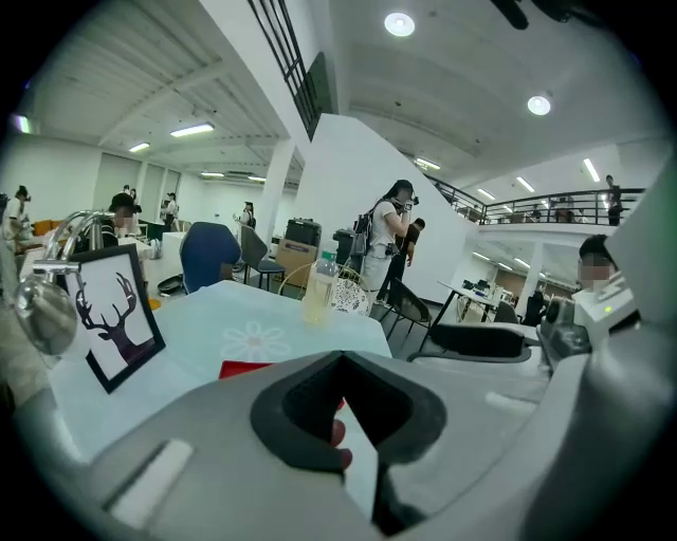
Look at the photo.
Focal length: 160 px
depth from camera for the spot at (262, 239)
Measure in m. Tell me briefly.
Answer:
Close to 2.38 meters.
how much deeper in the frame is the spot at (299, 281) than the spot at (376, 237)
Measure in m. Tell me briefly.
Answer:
Estimated 1.32 meters.
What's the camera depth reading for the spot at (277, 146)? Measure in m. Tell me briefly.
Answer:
I'd say 2.09 meters.
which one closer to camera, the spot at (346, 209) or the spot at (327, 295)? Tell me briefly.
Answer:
The spot at (327, 295).
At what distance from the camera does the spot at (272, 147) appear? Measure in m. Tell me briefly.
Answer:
It's about 2.51 meters away.
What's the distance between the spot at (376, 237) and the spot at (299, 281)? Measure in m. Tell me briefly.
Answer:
Approximately 1.72 meters.
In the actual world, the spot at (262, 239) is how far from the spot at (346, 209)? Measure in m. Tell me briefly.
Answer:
approx 1.63 meters
